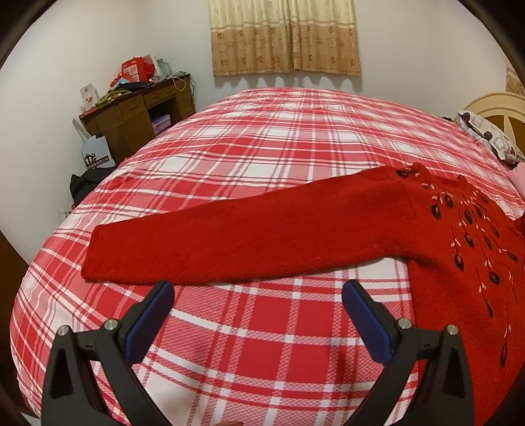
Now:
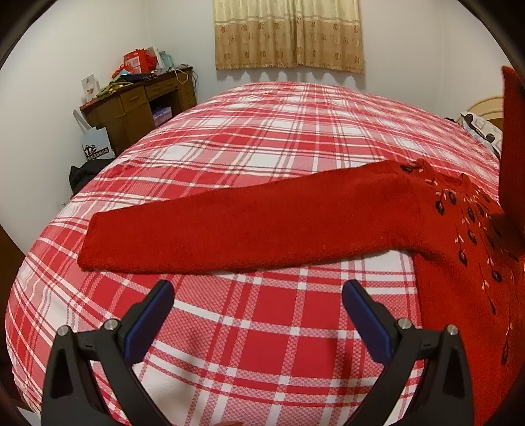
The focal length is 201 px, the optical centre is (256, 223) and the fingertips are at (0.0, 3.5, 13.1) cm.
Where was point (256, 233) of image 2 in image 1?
[252, 245]
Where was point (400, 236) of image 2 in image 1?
[394, 243]
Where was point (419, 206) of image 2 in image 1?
[414, 211]
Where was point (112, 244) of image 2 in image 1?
[114, 256]
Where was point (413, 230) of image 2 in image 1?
[408, 237]
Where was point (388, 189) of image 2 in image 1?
[383, 195]
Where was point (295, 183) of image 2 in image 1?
[291, 193]
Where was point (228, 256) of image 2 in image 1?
[224, 268]
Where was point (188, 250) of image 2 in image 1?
[186, 261]
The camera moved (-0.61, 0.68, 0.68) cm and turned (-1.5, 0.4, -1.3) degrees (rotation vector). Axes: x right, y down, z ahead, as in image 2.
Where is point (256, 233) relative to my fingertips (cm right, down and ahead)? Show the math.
Match in image 1: (252, 245)
Lens distortion: small
Corrected for the turn = (252, 245) rotated by (1.5, -0.4, 1.3) degrees = (250, 240)
Disparity in y = 240 - 233 = 7 px, too small to triangulate
Depth: about 20.2 cm
Right of the camera = (x - centre x) * depth / focal length = (256 - 256) * 20.2 / 201 = 0.0 cm
Down from the camera = (y - centre y) * depth / focal length = (233 - 223) * 20.2 / 201 = 1.0 cm
From the fingertips = (right, down, depth) - fingertips = (0.0, 1.0, 20.2) - (0.0, 3.5, 13.1) = (0.0, -2.5, 7.1) cm
If I closed now, would that point be between the fingertips? no
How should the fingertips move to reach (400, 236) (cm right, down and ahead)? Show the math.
Match in image 1: (394, 243)
Lens distortion: too large to triangulate
Depth: about 17.9 cm
Right of the camera: about 15.8 cm
Down from the camera: about 1.4 cm
From the fingertips = (right, down, depth) - fingertips = (15.8, 1.4, 17.9) - (0.0, 3.5, 13.1) = (15.8, -2.1, 4.8) cm
If I closed now, would that point be between the fingertips? no
